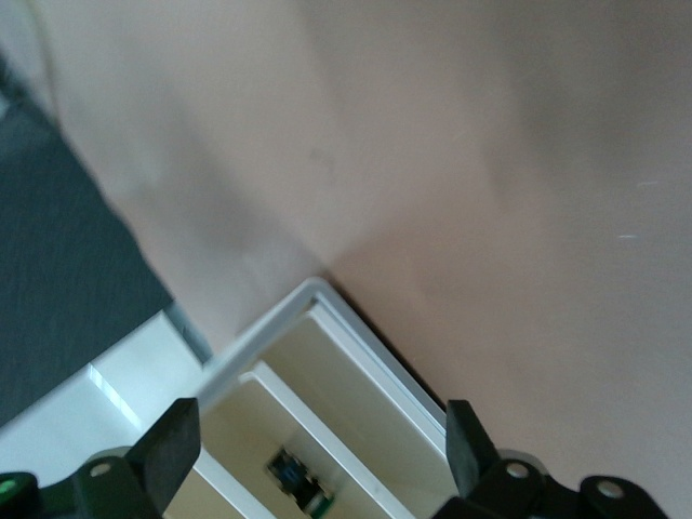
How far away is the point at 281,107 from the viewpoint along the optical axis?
0.875ft

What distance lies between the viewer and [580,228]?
18.9 centimetres

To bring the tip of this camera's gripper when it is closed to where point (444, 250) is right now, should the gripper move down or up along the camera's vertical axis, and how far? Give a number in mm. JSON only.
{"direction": "up", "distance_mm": 71}

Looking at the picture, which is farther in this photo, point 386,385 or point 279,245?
point 279,245

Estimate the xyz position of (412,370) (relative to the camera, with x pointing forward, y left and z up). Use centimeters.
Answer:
(35.8, -5.4, -9.1)

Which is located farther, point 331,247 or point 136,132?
point 136,132

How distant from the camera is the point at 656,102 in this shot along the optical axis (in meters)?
0.144

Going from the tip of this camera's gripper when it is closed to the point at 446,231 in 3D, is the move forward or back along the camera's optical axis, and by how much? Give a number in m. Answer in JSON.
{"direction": "forward", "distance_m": 0.078}

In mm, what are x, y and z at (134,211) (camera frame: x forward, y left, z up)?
(570, 294, 72)

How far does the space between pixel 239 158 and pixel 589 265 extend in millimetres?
255

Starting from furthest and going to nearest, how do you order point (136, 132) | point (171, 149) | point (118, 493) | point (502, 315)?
point (136, 132) → point (171, 149) → point (502, 315) → point (118, 493)

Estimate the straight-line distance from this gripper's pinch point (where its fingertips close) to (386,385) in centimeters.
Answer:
19.2

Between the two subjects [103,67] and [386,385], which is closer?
[386,385]

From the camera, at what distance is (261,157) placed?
0.312 metres

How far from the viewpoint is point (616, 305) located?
0.658ft

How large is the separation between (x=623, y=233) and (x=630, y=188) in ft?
0.070

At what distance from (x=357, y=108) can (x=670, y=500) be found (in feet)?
0.987

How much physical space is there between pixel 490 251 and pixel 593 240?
5.3 centimetres

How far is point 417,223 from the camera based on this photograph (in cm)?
25.2

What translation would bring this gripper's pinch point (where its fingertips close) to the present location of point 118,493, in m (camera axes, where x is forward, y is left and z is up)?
(-0.073, 0.040, 0.012)

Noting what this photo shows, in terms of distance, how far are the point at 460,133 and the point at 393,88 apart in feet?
0.134

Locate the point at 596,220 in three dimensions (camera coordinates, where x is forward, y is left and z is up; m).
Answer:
(0.182, -0.108, 0.019)

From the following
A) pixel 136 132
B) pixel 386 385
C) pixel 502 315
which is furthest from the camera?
pixel 136 132

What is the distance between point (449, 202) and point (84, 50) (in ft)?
1.255

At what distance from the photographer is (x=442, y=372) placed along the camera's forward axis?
1.087ft

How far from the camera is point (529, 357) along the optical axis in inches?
10.24

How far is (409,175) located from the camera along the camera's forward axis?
234 mm
